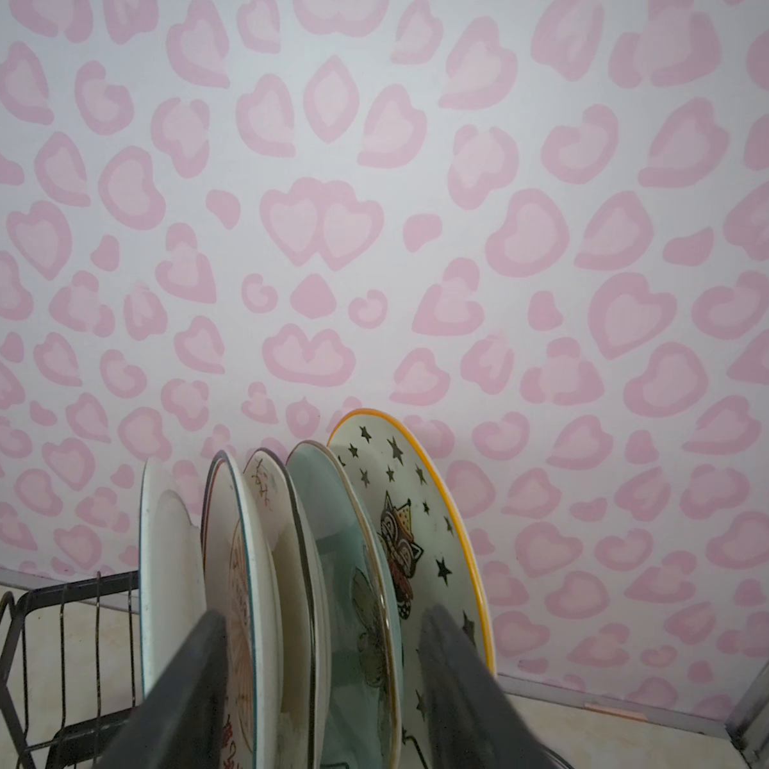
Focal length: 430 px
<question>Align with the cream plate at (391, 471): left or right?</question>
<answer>right</answer>
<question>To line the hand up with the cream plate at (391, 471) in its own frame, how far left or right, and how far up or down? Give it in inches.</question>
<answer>2.0 inches to the right, then 3.6 inches down</answer>
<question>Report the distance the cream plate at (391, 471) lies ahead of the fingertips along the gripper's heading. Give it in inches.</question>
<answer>6.8 inches</answer>
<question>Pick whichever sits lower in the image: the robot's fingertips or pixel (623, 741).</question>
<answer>pixel (623, 741)</answer>
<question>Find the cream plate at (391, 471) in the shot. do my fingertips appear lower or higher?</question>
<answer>lower</answer>
